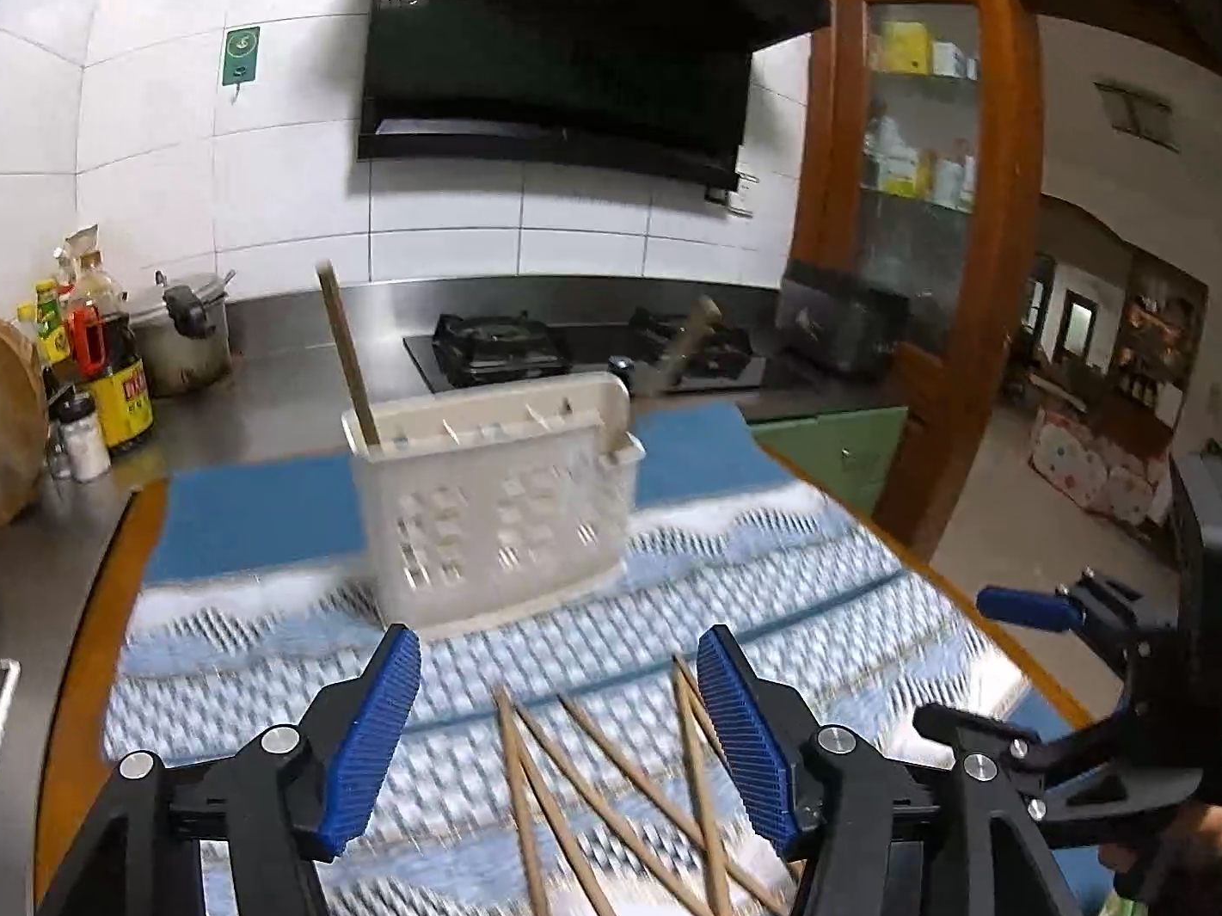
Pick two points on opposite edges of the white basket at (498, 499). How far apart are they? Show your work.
Actual size: about 16.0 cm
Edge pixels: (483, 389), (527, 613)
Apparent size = sqrt((527 - 483)^2 + (613 - 389)^2) = 228 px
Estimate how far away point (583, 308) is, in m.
1.19
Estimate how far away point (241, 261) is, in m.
0.85
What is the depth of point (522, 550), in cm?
34.6
